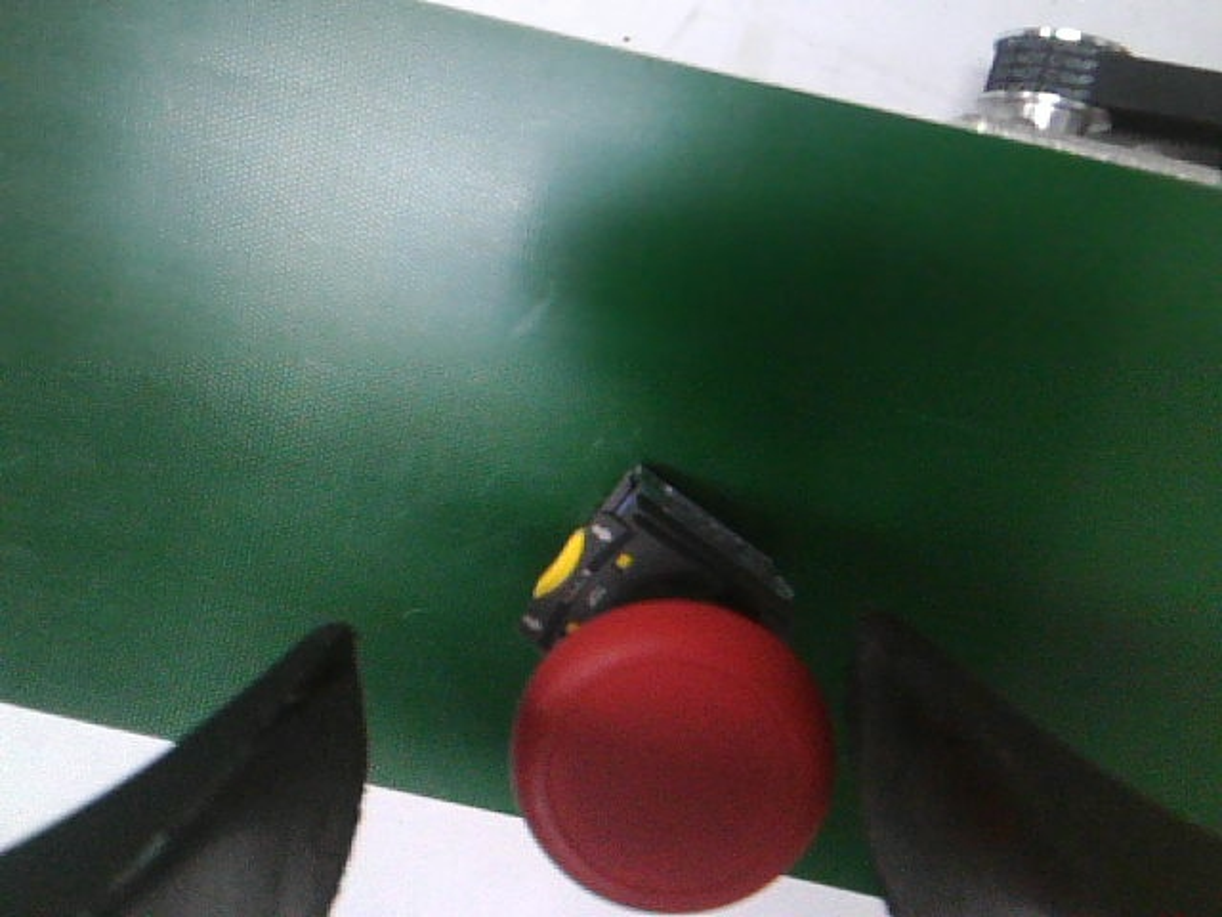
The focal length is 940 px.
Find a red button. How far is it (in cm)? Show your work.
Pixel: (673, 730)
Endpoints: (512, 755), (833, 755)
Size in the image = 833 - 512 = 321 px
True size ≈ 4.1 cm
Depth = focal length * true size / size in the image = 940 * 4.1 / 321 = 12.0 cm
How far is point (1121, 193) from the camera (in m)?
0.168
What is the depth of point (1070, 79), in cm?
19.0
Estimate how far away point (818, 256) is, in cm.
17.1
